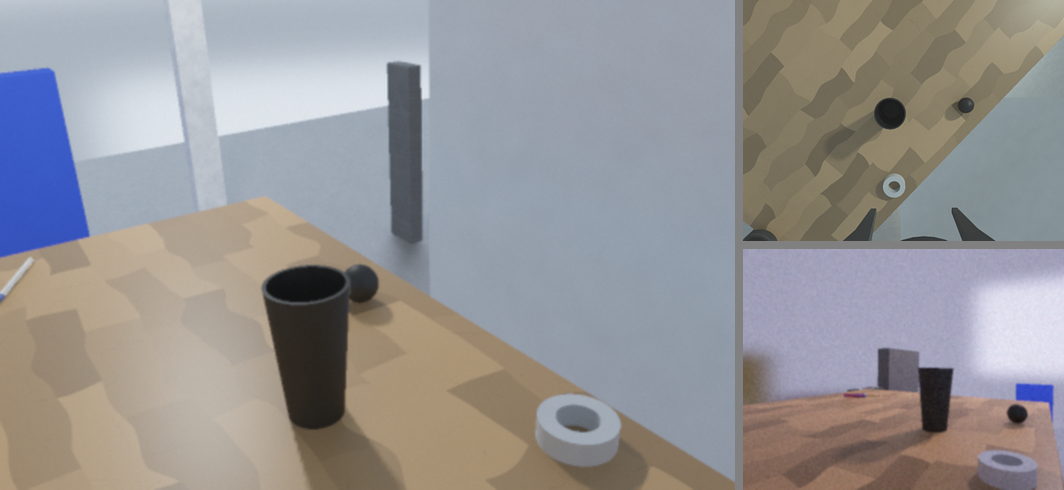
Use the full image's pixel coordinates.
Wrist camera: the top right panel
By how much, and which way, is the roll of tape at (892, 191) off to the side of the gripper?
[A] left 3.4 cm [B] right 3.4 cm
[A] left 3.4 cm
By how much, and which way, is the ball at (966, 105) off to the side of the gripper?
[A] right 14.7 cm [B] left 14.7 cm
[A] right 14.7 cm
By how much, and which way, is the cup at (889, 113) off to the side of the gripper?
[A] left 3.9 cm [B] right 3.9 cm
[A] left 3.9 cm
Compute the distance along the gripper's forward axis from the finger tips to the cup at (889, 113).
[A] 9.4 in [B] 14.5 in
[B] 14.5 in
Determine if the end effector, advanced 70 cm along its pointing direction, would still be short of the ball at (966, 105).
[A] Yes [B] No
[B] No
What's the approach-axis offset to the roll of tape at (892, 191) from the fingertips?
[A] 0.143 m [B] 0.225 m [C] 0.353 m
[C] 0.353 m
